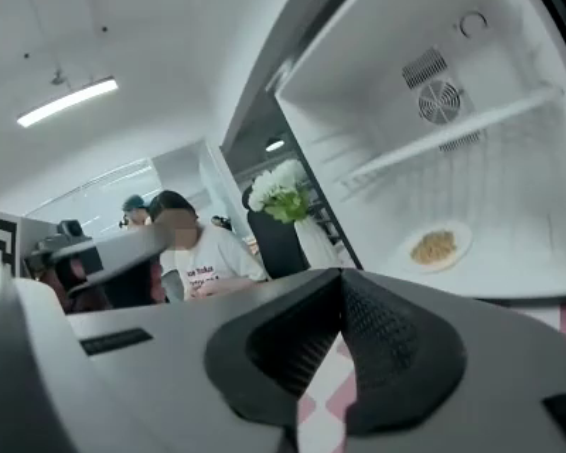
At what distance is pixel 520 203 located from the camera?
24.5 centimetres

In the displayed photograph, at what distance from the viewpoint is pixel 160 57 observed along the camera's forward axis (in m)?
2.53

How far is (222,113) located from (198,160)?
108.8 centimetres

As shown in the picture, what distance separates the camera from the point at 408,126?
357 mm

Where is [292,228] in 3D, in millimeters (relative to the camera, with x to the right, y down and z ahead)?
(50, 13, 1237)

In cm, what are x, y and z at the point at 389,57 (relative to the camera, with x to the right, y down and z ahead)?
(19.1, -32.0, 28.9)

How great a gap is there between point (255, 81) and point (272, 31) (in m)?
0.70

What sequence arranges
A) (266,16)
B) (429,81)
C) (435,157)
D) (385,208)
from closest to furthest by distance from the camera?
(429,81) < (435,157) < (385,208) < (266,16)

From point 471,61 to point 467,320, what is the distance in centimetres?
40.3

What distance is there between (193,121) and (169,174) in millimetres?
941

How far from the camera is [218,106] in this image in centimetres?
283.2

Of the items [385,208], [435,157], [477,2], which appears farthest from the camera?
[385,208]

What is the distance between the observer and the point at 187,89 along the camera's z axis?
122.25 inches

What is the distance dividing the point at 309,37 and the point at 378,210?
0.35 m

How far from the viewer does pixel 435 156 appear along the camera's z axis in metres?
0.35

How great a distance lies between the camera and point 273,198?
0.47m

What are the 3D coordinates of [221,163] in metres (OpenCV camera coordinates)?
(-1.004, -0.954, 3.381)

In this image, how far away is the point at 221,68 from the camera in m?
2.17

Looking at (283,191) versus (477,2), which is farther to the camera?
(283,191)

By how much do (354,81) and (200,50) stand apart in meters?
3.30

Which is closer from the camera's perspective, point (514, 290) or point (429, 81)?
point (514, 290)

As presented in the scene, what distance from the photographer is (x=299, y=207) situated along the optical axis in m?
0.48

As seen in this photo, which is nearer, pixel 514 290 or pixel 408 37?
pixel 514 290
